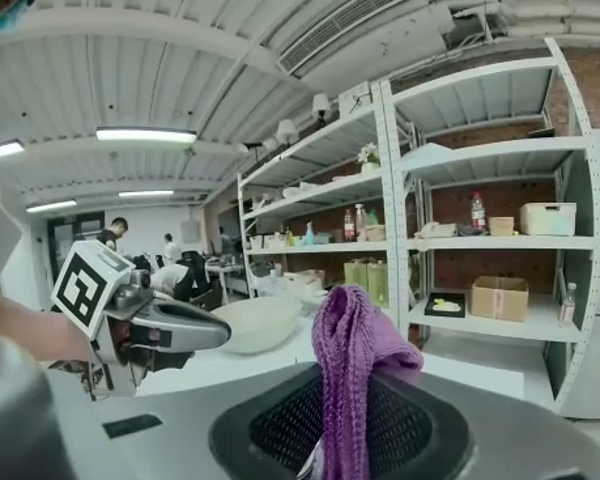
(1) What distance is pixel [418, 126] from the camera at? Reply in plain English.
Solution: Roughly 4.0 feet from the viewpoint.
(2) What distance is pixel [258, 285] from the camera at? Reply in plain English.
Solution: Roughly 7.4 feet from the viewpoint.
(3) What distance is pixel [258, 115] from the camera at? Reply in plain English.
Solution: Roughly 8.9 feet from the viewpoint.
